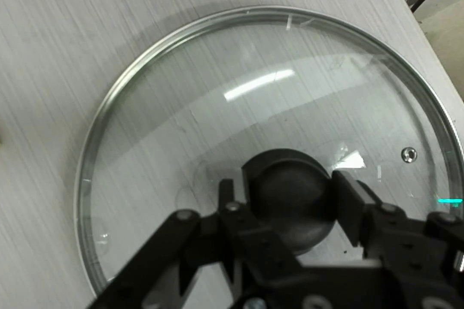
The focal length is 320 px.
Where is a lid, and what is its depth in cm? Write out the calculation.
Location: (269, 77)
Edges: (79, 168), (436, 97)
Size in pixels = √((436 − 79)² + (168 − 97)²) = 364 px
Physical size ≈ 24.7 cm
Depth = focal length × physical size / size in pixels = 320 × 24.7 / 364 = 21.7 cm
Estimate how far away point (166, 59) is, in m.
0.220
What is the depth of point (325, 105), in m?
0.222
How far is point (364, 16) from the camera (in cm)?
22.8
